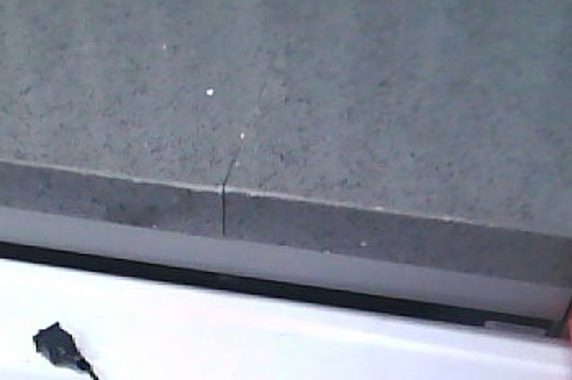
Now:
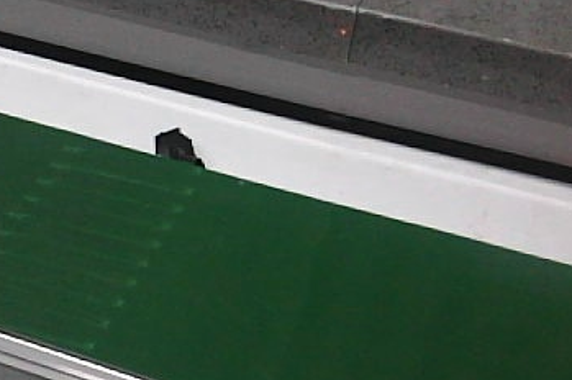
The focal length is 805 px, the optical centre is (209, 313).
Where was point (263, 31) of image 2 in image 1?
[131, 214]
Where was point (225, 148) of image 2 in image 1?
[110, 334]
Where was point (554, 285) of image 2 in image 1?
out of view
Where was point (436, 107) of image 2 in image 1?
[322, 266]
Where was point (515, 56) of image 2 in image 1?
[390, 223]
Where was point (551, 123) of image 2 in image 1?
[440, 274]
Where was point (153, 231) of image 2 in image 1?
out of view
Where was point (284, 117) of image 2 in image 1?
[171, 284]
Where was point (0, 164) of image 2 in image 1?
out of view
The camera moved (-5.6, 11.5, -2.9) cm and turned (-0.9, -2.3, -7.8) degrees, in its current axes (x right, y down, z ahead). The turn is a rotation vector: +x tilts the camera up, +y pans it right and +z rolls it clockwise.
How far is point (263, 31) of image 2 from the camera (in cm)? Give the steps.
Match in image 1: (131, 214)
Lens distortion: small
Corrected for the turn = (131, 214) rotated by (0.9, 2.3, 7.8) degrees = (178, 194)
Parallax in y = 194 − 31 = 163 px
Pixels from centre = 194 − 313 = -119 px
Depth = (focal length × move down − pixels from centre × move ahead) ÷ parallax = (805 × 11.5 − (-119) × (-2.9)) ÷ 163 = (9257.5 − 345.1) ÷ 163 = 8912.4 ÷ 163 = 54.7 cm
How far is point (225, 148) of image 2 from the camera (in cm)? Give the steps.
Match in image 1: (110, 334)
Lens distortion: small
Corrected for the turn = (110, 334) rotated by (0.9, 2.3, 7.8) degrees = (142, 310)
Parallax in y = 310 − 148 = 162 px
Pixels from centre = 310 − 313 = -3 px
Depth = (focal length × move down − pixels from centre × move ahead) ÷ parallax = (805 × 11.5 − (-3) × (-2.9)) ÷ 162 = (9257.5 − 8.7) ÷ 162 = 9248.8 ÷ 162 = 57.1 cm
